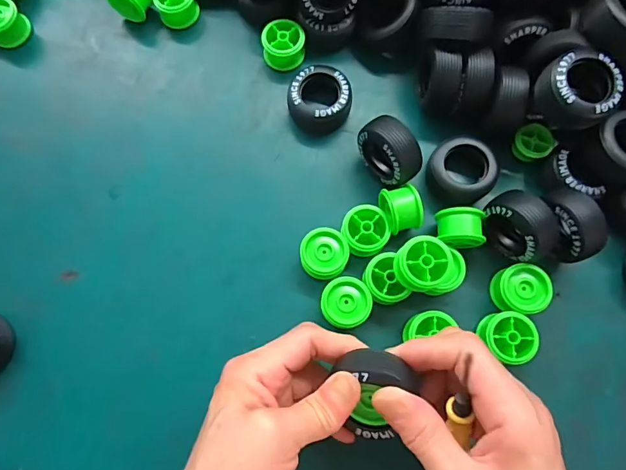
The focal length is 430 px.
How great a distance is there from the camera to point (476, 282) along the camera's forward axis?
316 millimetres

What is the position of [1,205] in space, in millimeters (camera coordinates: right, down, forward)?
(-244, -23, 324)

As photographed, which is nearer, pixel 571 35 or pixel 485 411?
pixel 485 411

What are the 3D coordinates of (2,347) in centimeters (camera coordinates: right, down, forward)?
(-21.5, 7.8, 28.3)

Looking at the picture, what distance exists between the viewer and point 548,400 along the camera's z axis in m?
0.30

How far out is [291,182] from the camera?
0.34 meters

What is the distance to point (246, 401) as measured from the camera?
211mm

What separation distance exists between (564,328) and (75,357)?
351mm

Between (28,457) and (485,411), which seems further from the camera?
(28,457)

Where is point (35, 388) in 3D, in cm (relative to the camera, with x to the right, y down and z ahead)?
(-19.8, 10.9, 29.2)

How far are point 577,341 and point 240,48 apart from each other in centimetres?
34.6

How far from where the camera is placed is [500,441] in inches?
7.80

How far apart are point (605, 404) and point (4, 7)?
1.806 feet

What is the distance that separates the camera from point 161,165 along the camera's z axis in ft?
1.08

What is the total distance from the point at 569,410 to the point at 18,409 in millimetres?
382

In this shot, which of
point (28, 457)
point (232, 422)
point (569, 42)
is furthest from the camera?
point (569, 42)

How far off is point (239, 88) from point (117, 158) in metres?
0.11

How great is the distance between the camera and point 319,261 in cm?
29.9

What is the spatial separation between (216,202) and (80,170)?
0.364ft

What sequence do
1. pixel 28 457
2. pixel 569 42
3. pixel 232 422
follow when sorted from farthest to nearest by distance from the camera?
pixel 569 42 → pixel 28 457 → pixel 232 422

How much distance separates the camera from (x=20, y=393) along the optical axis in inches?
11.43

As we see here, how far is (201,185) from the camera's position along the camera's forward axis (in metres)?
0.33

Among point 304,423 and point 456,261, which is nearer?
point 304,423
